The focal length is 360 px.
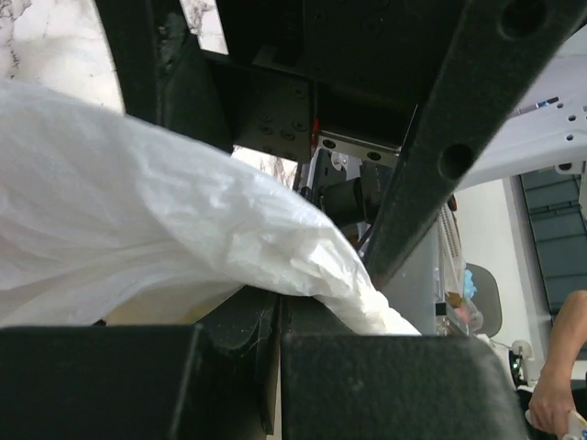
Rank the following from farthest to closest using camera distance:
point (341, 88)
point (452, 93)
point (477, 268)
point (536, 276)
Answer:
point (536, 276)
point (477, 268)
point (341, 88)
point (452, 93)

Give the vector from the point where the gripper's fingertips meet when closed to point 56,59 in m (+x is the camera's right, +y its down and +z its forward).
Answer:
(-0.175, -0.144, 0.120)

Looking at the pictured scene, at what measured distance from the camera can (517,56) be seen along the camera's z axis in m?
0.072

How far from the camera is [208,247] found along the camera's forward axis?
9.1 centimetres

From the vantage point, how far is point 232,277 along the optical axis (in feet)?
0.315

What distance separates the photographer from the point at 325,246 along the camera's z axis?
0.096m

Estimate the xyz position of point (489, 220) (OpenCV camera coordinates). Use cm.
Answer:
(116.3, -2.3, 214.5)

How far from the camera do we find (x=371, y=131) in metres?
0.149

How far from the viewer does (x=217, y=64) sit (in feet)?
0.417

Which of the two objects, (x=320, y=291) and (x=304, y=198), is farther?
(x=304, y=198)

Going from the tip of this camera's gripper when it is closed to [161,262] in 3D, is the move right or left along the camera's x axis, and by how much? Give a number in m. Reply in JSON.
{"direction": "left", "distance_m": 0.031}

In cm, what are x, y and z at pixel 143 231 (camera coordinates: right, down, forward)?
(-4.1, 0.2, 9.5)

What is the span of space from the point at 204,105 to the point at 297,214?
6.7cm

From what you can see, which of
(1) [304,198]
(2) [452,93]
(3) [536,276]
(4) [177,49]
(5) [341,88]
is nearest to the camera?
(2) [452,93]

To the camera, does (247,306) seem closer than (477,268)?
Yes

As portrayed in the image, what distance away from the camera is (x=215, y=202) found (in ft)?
0.292

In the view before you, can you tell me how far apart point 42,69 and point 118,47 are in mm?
216

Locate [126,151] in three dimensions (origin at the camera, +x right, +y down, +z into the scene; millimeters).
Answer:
(-43, -18, 90)

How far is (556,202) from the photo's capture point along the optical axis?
2.156 meters

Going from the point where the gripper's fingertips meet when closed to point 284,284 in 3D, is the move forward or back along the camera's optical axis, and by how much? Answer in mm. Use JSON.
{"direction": "back", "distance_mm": 54}

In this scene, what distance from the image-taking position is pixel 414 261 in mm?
784

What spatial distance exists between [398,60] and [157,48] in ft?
0.222

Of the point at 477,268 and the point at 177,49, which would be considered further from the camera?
the point at 477,268

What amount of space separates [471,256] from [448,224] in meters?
0.949

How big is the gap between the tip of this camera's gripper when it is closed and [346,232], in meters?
0.365

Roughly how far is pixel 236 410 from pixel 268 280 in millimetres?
41

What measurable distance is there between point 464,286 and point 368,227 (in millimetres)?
972
